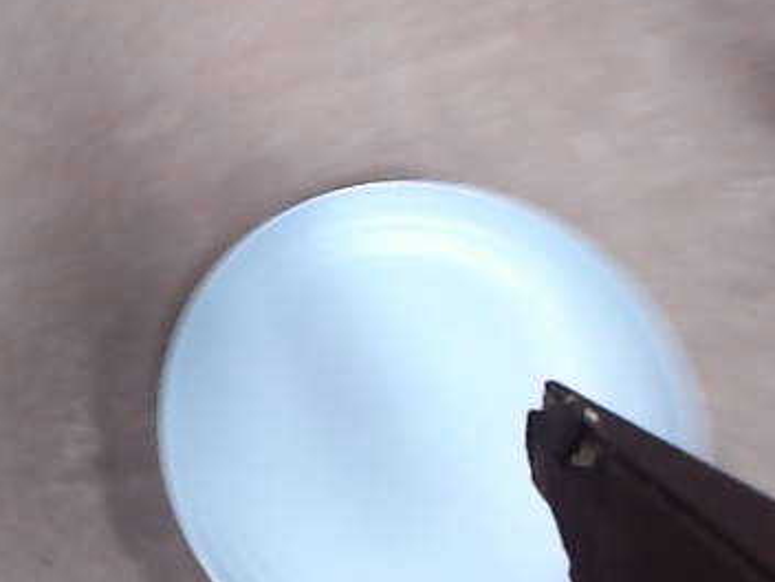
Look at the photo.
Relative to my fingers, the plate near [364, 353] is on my right.
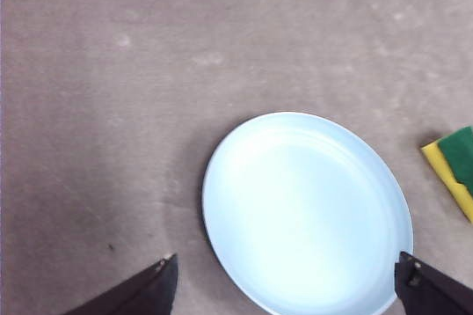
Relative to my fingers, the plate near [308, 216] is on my right.
